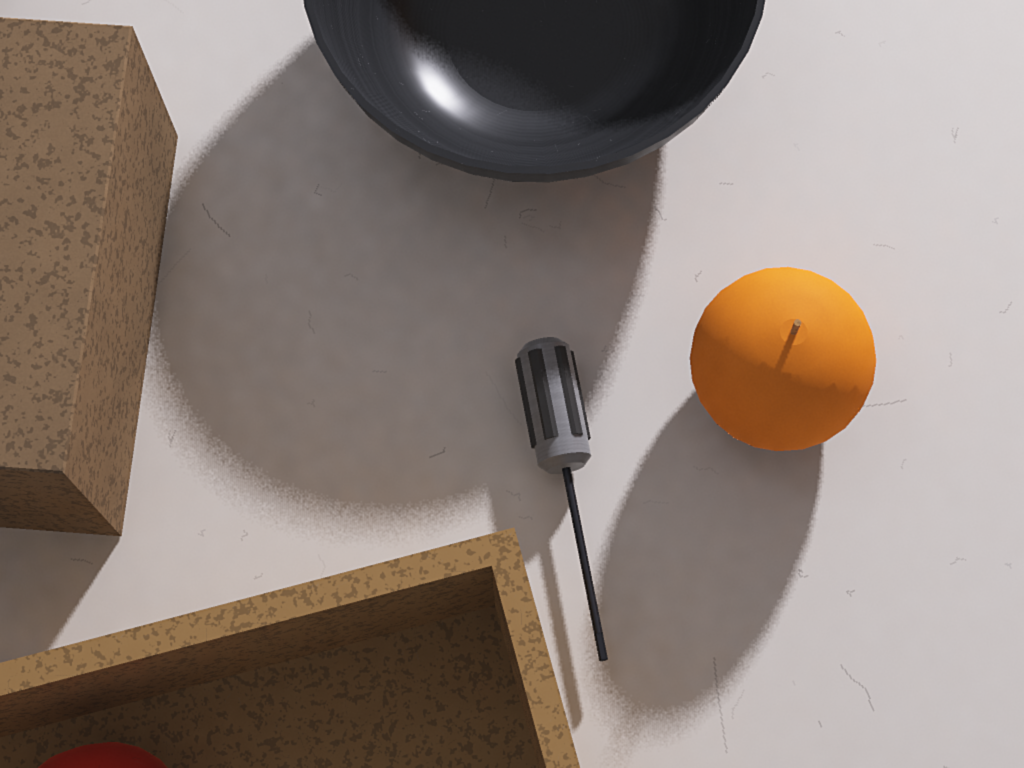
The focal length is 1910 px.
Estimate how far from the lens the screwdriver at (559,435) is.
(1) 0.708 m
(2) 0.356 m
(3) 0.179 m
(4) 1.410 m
(1)
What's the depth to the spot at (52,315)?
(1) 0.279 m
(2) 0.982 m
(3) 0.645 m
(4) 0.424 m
(3)
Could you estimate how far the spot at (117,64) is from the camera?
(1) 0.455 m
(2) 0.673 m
(2)
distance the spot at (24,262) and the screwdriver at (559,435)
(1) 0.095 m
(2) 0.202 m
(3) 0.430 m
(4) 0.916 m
(2)
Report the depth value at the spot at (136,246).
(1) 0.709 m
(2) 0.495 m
(1)
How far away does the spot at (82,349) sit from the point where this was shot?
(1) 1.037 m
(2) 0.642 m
(2)
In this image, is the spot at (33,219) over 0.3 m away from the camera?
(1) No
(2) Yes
(2)
